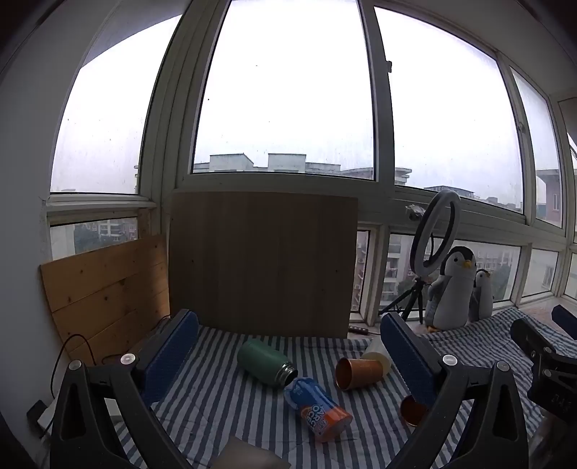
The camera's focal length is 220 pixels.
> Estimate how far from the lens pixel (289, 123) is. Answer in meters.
0.619 m
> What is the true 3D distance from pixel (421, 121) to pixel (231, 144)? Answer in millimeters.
677 mm
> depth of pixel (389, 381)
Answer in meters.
0.390 m
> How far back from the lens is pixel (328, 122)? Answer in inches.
24.1 in
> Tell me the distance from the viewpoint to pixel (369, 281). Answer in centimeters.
68.7 cm
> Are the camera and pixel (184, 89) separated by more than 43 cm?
yes
